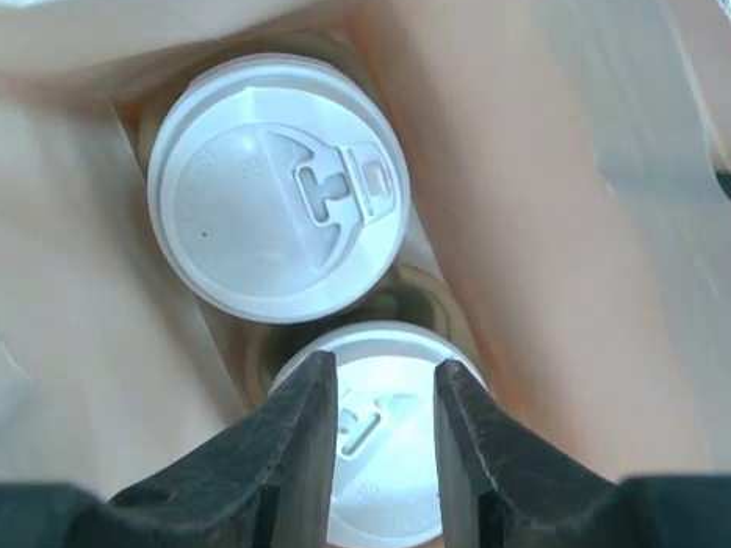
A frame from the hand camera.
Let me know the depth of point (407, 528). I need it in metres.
~0.225 metres
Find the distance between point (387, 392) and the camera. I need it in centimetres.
~22.4 centimetres
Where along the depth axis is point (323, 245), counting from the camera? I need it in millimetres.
~208 millimetres
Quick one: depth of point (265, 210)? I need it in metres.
~0.204 metres
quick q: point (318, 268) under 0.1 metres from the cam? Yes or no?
No
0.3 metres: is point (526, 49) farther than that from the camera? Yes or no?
No
